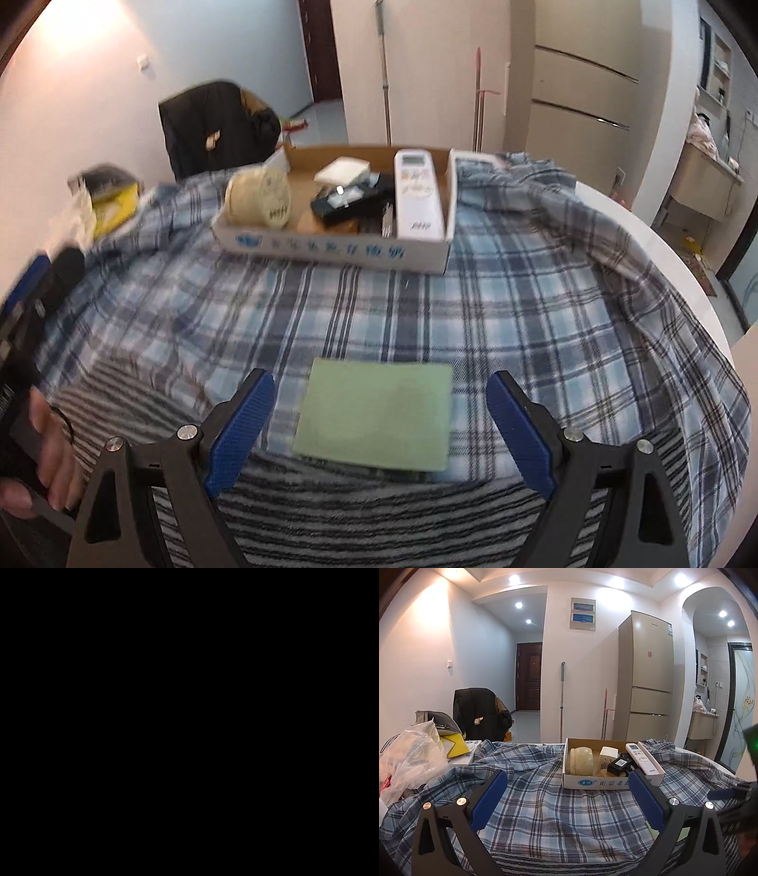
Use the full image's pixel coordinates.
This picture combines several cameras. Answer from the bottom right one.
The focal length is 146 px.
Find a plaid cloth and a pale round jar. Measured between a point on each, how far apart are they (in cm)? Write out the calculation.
Plaid cloth: pixel (558, 807), depth ≈ 23.8 cm
Pale round jar: pixel (581, 761), depth ≈ 28.4 cm
Difference across the image ≈ 9.1 cm
Depth difference = 28.4 - 23.8 = 4.6 cm
Straight-line distance = √(difference across the image² + depth difference²) = √(9.1² + 4.6²) = 10.2 cm
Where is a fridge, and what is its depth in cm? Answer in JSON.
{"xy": [649, 674], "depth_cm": 118.6}
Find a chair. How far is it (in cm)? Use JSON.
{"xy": [478, 712], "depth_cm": 124.9}
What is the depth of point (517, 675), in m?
4.077
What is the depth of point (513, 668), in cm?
386.7
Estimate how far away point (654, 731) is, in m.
1.368
